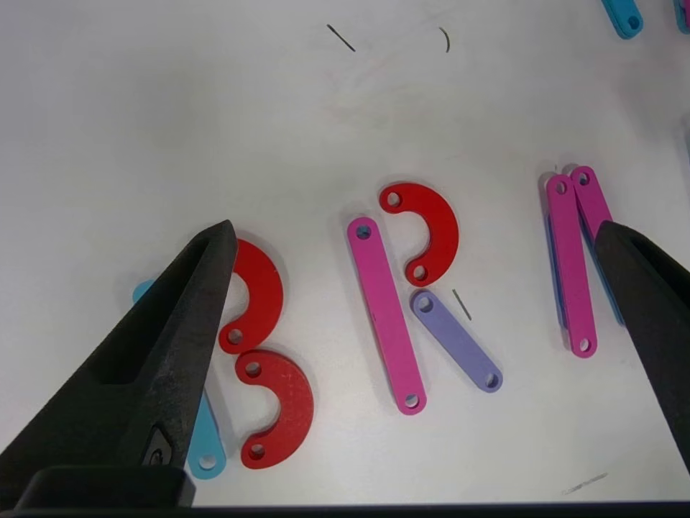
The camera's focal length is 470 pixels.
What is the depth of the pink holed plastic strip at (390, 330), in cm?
30.3
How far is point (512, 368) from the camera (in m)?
0.326
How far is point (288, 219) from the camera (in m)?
0.289
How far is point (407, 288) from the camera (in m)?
0.308
